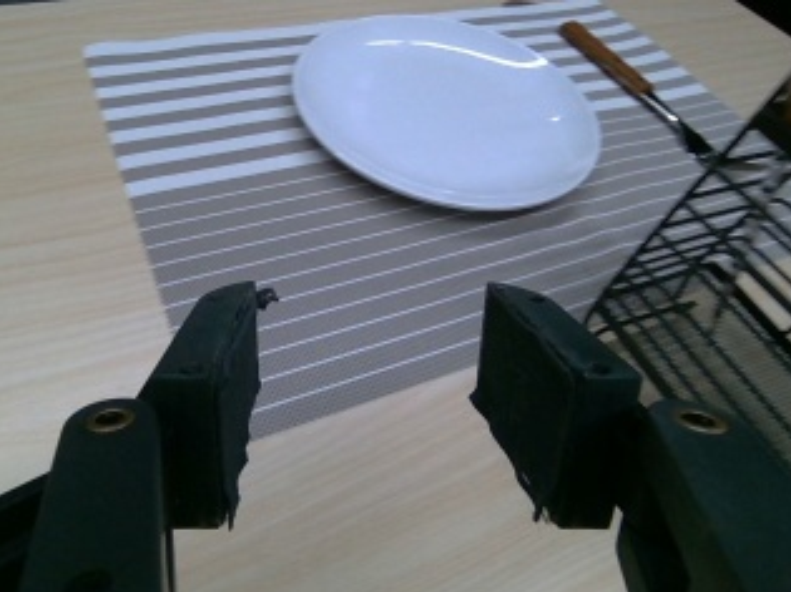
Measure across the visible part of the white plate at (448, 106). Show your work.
True span: about 19.9 cm
Edges: (295, 72), (598, 153)
Apparent span = sqrt((598 - 295)^2 + (153 - 72)^2) = 314 px
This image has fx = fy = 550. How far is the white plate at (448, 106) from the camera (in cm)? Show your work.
Depth = focal length * true span / apparent span = 550 * 19.9 / 314 = 34.9 cm
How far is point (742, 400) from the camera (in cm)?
26.4
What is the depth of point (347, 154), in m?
0.317
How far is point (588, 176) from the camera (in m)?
0.353
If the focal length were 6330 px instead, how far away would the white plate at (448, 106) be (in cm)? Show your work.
Depth = focal length * true span / apparent span = 6330 * 19.9 / 314 = 401.2 cm
